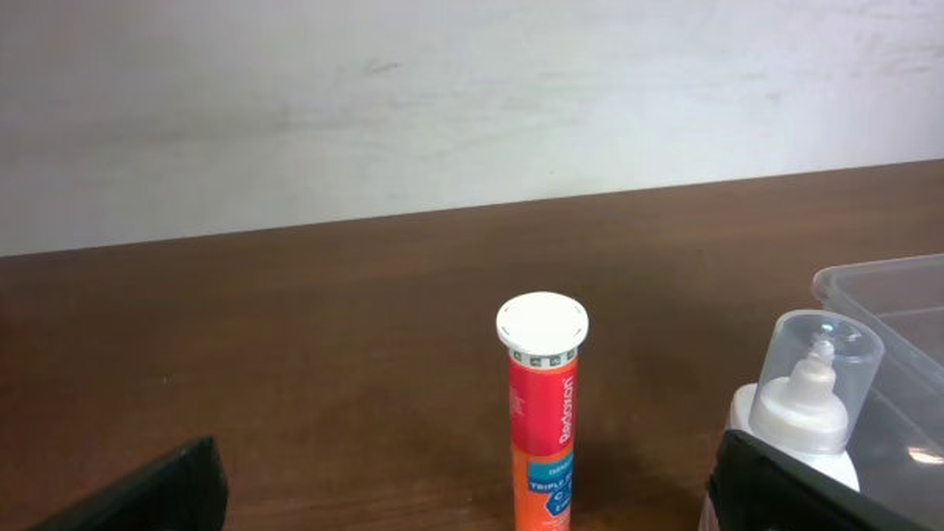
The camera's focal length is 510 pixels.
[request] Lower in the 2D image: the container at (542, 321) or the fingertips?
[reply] the fingertips
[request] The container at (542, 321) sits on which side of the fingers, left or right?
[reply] right
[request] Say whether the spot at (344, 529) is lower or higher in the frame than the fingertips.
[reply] lower
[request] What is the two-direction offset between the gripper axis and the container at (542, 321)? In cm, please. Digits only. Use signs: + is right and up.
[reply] 2.6, -2.4
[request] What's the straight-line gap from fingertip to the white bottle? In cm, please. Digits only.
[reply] 15.3
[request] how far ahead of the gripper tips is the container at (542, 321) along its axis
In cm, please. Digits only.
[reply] 9.1
